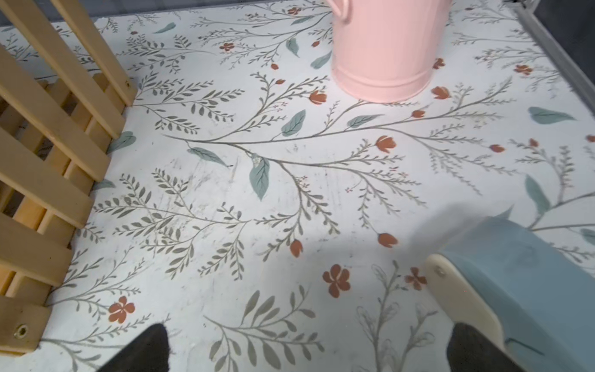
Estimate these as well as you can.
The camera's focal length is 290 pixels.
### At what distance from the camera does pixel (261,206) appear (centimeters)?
20.4 cm

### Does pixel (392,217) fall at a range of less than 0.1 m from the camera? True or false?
false

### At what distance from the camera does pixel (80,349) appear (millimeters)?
169 mm

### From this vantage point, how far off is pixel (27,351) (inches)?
6.7 in

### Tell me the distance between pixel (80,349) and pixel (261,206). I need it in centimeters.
12.3 cm

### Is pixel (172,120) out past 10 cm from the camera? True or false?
true

